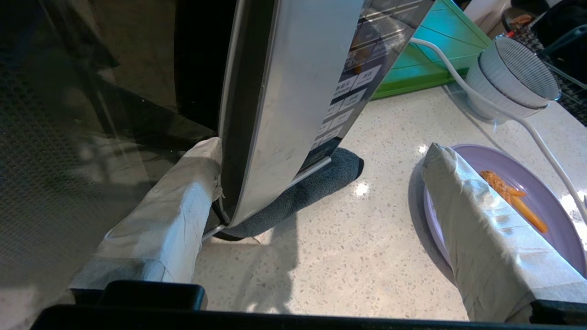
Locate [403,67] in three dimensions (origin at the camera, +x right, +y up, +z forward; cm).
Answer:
(15.3, 13.9, 41.3)

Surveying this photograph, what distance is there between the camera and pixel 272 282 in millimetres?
244

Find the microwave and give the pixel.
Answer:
(138,92)

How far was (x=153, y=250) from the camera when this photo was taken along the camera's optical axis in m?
0.072

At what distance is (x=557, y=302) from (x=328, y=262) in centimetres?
21.0

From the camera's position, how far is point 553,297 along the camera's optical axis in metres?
0.065

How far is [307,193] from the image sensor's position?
0.920 ft

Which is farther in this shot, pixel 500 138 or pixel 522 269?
pixel 500 138

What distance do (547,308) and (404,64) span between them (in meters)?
0.407

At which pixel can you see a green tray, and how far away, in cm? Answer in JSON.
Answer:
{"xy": [426, 51], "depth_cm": 45.2}

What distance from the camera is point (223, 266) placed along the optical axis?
240 mm

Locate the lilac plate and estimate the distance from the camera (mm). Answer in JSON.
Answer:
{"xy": [541, 197], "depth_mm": 364}

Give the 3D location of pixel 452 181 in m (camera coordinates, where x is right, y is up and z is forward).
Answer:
(0.055, -0.005, 0.103)

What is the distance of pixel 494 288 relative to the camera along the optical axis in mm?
76

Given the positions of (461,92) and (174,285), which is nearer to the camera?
(174,285)

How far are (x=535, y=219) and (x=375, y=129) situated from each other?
21.9 cm

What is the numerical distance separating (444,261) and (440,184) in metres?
0.225

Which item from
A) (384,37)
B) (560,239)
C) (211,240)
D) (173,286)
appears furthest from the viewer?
(560,239)

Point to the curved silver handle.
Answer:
(284,92)

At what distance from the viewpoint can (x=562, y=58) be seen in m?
0.824

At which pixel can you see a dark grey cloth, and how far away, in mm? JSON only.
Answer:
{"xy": [312, 183], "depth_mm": 285}

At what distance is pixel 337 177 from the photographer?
0.983 ft
